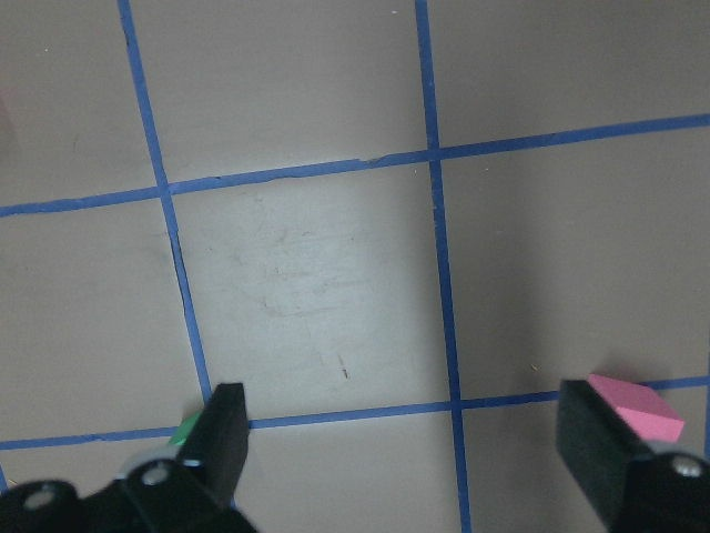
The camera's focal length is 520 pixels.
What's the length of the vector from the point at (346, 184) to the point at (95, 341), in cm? 28.3 cm
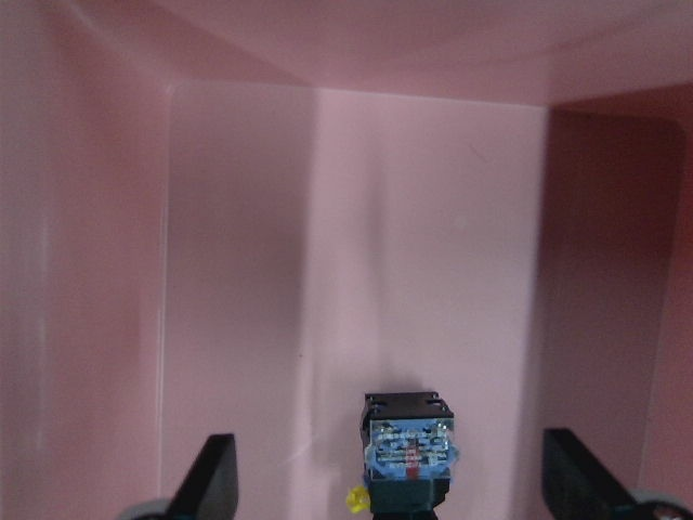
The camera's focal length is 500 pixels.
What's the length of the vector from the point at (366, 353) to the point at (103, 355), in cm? 10.1 cm
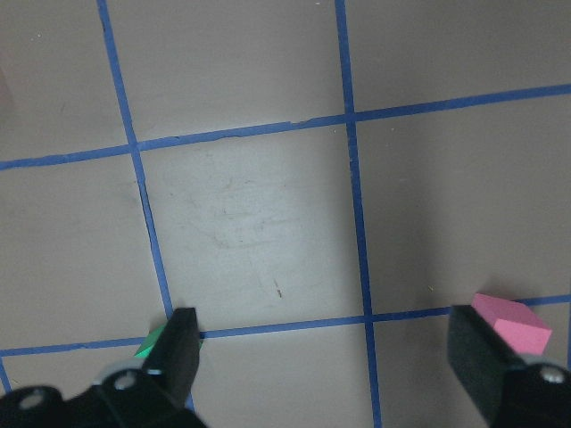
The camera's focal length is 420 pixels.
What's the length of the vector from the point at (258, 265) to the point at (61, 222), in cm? 23.4 cm
